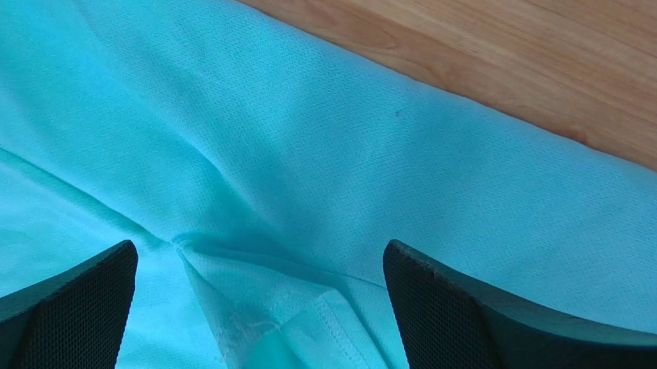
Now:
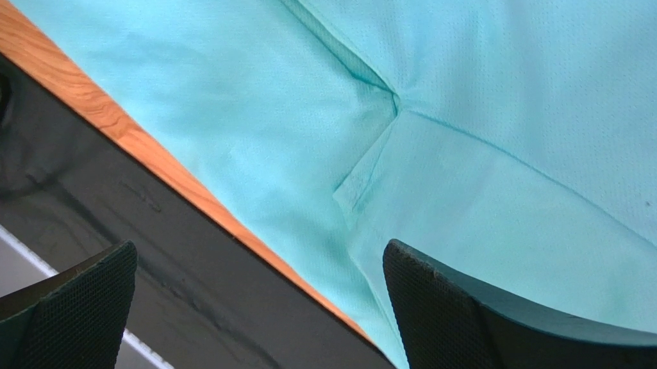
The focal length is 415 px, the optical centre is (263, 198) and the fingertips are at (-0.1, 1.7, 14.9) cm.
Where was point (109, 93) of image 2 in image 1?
out of view
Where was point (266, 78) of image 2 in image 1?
[79, 241]
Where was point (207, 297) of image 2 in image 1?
out of view
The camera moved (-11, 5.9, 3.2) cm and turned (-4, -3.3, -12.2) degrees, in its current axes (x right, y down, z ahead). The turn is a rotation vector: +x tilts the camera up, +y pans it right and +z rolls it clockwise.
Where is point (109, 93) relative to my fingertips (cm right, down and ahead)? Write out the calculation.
Same point in image 1: out of view, so can't triangulate
Depth by eye ≈ 24.7 cm
Right of the camera = (x - centre x) × depth / focal length = (109 - 263) × 24.7 / 415 = -9.2 cm
Down from the camera = (y - centre y) × depth / focal length = (93 - 198) × 24.7 / 415 = -6.2 cm
From the fingertips = (right, down, depth) - fingertips = (-9.2, -6.2, 24.7) - (-0.1, 1.7, 14.9) = (-9.1, -7.9, 9.8) cm
Between the fingers? no
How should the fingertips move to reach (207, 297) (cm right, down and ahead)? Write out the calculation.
Same point in image 1: out of view, so can't triangulate
Depth by eye ≈ 27.2 cm
Right of the camera = (x - centre x) × depth / focal length = (207 - 263) × 27.2 / 415 = -3.7 cm
Down from the camera = (y - centre y) × depth / focal length = (297 - 198) × 27.2 / 415 = 6.5 cm
From the fingertips = (right, down, depth) - fingertips = (-3.7, 6.5, 27.2) - (-0.1, 1.7, 14.9) = (-3.6, 4.8, 12.3) cm
Between the fingers? no
